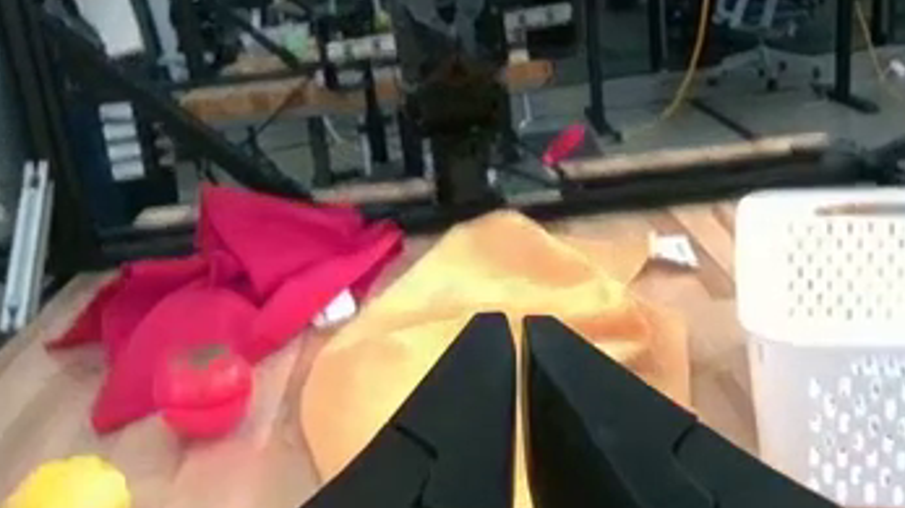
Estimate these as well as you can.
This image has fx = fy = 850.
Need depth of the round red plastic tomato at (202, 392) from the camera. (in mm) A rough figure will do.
464 millimeters

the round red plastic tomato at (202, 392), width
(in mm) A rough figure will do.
51 millimeters

